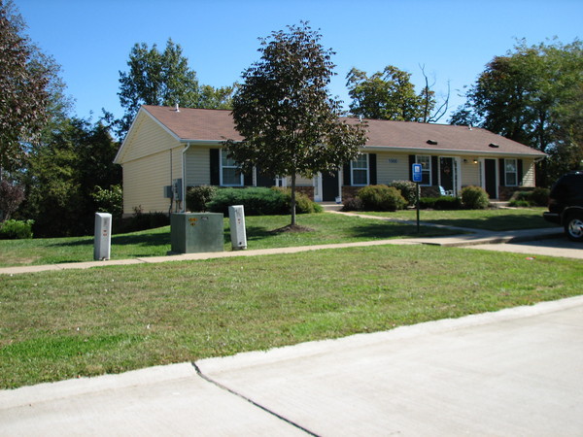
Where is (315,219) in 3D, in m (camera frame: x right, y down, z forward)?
(0.90, 0.06, 19.80)

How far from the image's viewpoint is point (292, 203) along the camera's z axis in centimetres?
1739

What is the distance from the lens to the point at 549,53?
140 ft

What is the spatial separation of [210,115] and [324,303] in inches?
850

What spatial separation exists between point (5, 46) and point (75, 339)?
947 cm

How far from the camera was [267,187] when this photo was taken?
907 inches

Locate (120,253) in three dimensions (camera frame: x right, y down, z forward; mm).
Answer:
(-4298, 894, 13188)

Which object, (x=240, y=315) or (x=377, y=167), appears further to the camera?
(x=377, y=167)

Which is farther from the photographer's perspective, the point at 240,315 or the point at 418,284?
the point at 418,284

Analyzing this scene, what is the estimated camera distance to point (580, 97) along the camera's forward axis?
1227 inches

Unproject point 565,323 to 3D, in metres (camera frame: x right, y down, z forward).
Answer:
(3.41, 1.32, 6.53)

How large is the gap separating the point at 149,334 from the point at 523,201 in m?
27.6

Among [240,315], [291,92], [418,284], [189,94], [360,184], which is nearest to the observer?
[240,315]

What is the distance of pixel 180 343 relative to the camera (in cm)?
531

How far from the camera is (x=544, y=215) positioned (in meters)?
16.3

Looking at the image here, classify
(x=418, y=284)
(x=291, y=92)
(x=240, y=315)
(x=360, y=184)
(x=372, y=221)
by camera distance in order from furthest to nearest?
(x=360, y=184) → (x=372, y=221) → (x=291, y=92) → (x=418, y=284) → (x=240, y=315)

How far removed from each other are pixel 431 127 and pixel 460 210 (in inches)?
378

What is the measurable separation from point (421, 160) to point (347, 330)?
79.2ft

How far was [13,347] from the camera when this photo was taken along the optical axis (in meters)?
5.16

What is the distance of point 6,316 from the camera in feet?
20.9

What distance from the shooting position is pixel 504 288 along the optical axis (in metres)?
8.28

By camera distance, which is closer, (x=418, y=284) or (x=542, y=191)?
(x=418, y=284)

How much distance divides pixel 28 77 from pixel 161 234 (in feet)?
22.0
